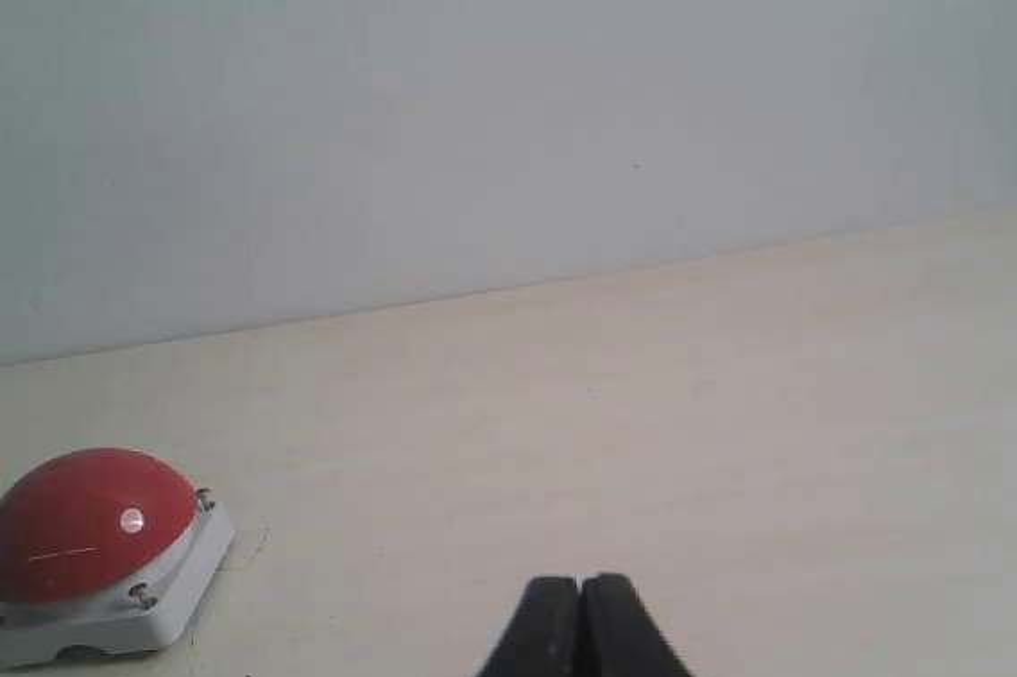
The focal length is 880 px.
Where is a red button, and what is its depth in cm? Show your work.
Location: (90, 520)
Opposite edges: (117, 448), (117, 654)
Size in the image = 654 - 448 = 206 px
Physical size ≈ 9.1 cm
Depth = focal length * physical size / size in the image = 880 * 9.1 / 206 = 38.9 cm
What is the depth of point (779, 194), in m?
0.673
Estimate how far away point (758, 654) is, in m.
0.348
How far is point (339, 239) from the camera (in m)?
0.661
